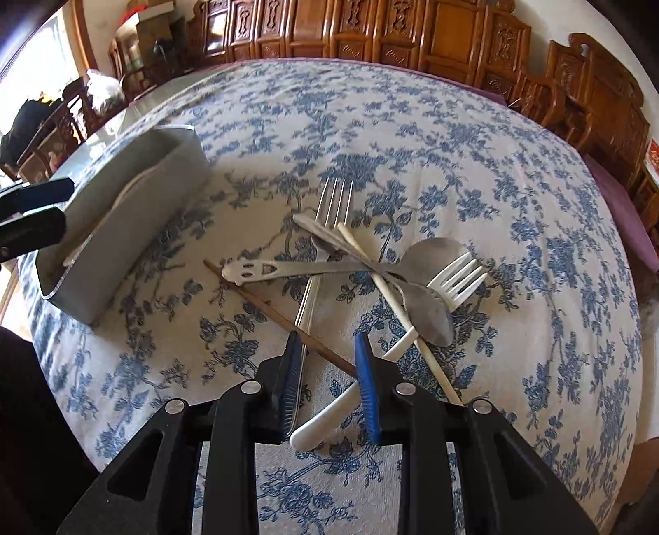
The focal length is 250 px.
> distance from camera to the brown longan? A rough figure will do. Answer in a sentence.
The camera can't see the brown longan from here.
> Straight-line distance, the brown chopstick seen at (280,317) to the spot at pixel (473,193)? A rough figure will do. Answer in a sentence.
That's roughly 208 millimeters.
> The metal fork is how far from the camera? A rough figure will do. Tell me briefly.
Looks like 197 millimeters.
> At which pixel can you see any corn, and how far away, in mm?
I don't see the corn anywhere in the frame.
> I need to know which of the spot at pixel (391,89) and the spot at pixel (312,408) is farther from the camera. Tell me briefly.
the spot at pixel (391,89)
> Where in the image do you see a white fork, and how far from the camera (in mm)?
(453,280), 144 millimeters
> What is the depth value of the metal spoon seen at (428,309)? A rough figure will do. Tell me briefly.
Around 144 millimeters.
